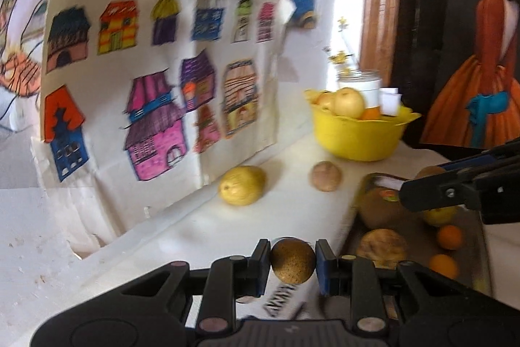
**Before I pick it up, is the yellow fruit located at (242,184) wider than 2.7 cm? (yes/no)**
Yes.

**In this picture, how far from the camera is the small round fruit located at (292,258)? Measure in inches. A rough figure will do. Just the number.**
5

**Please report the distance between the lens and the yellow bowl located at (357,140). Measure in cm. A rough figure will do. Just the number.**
44

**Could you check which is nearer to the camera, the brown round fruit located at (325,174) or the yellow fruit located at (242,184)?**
yellow fruit

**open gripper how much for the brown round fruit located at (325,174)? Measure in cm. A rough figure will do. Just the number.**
5

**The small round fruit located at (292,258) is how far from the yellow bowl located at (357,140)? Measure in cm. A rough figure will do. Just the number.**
34

